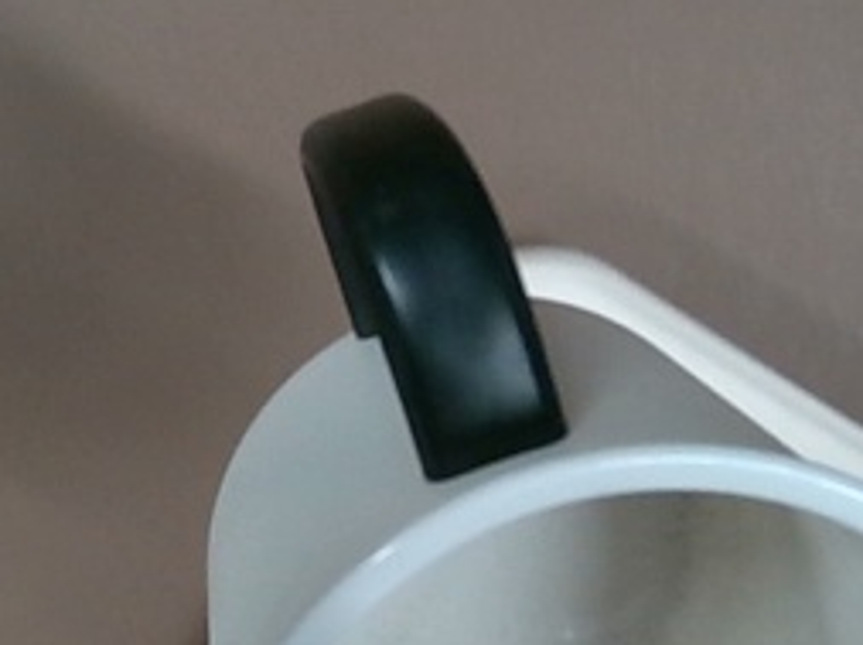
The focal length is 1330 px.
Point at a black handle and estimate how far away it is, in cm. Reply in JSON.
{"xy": [424, 264], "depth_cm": 13.9}
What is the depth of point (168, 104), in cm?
36.3
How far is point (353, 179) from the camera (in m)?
0.142
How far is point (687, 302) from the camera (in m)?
0.369
